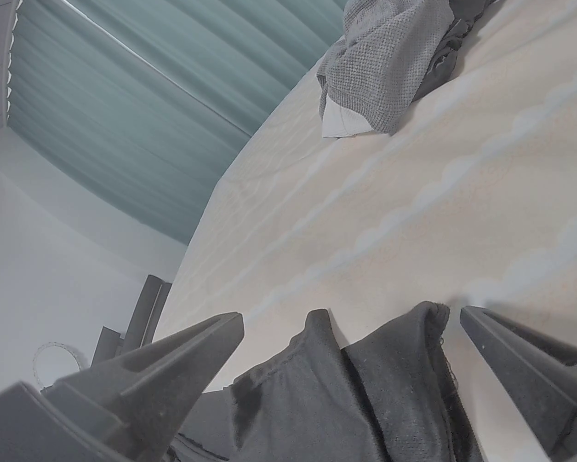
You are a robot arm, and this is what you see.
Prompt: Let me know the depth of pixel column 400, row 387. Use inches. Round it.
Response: It's roughly 4 inches from the lens.

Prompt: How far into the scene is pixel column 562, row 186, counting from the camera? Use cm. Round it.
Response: Roughly 6 centimetres from the viewpoint.

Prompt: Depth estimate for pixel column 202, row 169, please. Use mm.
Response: It's about 1904 millimetres away.

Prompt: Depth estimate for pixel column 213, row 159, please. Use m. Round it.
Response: 1.83 metres or so.

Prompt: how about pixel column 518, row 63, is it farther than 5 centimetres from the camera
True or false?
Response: true

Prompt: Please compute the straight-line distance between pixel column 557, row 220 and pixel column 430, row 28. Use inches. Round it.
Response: Around 8 inches.

